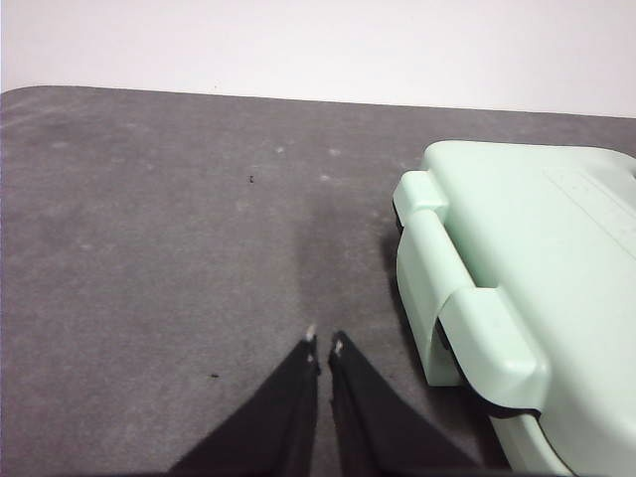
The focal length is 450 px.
distance to the spot at x=155, y=47 minus distance to the spot at x=554, y=256 (centimetres): 41
distance from camera to the spot at x=619, y=39 (centimetres): 67
Distance (the spot at x=65, y=367, the spot at x=5, y=44) (centimetres): 58
real distance the spot at x=105, y=112 to the spot at x=108, y=396 (centimetres): 45
camera range to the spot at x=65, y=367 (centimetres): 25
